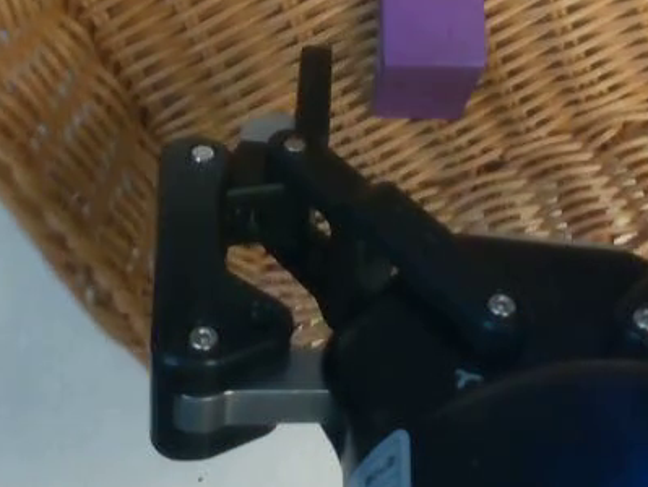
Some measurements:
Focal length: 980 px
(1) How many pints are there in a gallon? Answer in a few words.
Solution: Eight pints
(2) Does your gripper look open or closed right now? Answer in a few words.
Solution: It looks closed
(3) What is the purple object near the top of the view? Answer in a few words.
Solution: A purple block
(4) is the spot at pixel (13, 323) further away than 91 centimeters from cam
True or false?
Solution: false
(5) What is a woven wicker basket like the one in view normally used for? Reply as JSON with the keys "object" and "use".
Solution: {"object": "wicker basket", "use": "holding or carrying items"}
